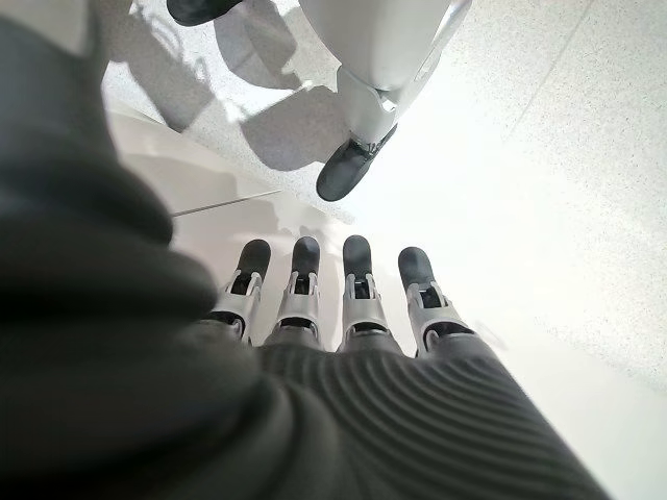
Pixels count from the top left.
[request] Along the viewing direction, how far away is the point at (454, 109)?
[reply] 0.52 m
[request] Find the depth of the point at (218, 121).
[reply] 0.54 m
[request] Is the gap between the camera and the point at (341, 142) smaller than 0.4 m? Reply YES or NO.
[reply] NO
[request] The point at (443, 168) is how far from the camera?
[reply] 0.54 m
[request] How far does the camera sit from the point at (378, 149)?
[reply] 0.53 m
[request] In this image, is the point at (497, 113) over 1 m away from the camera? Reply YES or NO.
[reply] NO
